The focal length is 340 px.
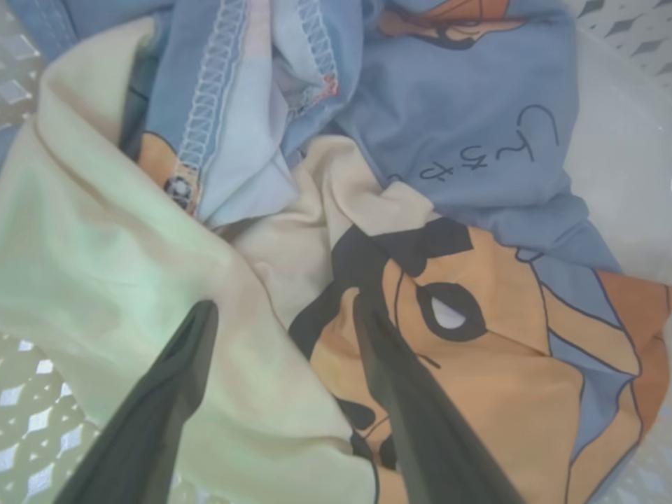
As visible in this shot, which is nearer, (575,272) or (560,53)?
(560,53)

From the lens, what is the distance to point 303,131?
95 mm

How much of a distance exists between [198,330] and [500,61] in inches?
4.61

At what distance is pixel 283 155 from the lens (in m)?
0.095

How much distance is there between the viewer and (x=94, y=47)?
0.068 meters

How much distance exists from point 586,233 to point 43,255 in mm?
182

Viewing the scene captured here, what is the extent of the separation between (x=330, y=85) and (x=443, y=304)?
3.14 inches

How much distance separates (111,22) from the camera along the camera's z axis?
0.071 m

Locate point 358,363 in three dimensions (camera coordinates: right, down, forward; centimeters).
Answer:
(0.6, 3.5, 10.8)

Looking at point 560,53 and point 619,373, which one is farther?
point 619,373

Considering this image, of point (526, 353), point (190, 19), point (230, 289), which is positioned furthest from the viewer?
point (526, 353)

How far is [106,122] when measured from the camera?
0.075 meters

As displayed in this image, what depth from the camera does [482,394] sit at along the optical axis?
123mm

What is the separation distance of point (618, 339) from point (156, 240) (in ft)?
0.545

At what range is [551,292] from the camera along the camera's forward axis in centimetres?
13.5

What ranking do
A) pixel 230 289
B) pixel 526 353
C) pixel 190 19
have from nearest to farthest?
pixel 190 19 < pixel 230 289 < pixel 526 353

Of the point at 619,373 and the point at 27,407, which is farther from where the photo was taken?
the point at 619,373

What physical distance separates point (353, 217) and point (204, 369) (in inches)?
2.38

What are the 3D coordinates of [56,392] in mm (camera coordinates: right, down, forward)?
(-97, 49, 106)

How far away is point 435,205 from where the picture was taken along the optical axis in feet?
0.379

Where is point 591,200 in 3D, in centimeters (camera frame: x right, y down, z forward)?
(9.9, -2.0, 14.2)

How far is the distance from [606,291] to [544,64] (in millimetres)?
88

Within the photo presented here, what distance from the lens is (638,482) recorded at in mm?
136
